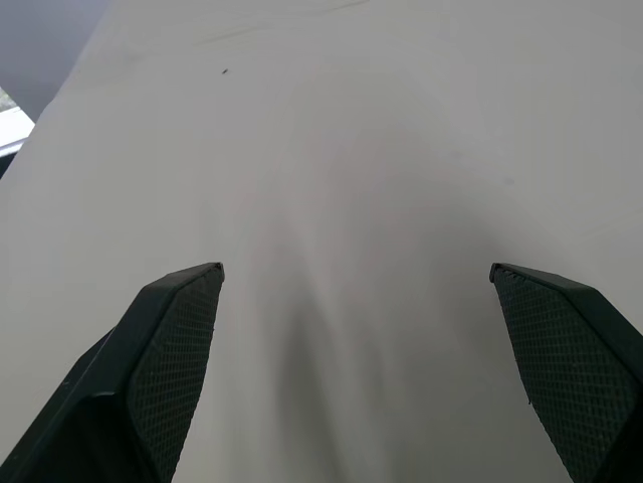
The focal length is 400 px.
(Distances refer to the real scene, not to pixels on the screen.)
Measure how far point (290, 254) and point (365, 301) are from each other.
0.038 m.
If you measured straight from point (585, 459) to point (505, 237) with a ruler, what would you get?
0.084 m.
i need the depth for point (162, 323)
0.066 m.
How far from the camera would you say point (409, 399) is?
0.116 m.
What's the distance from my viewpoint to point (290, 254)?
0.161 m.
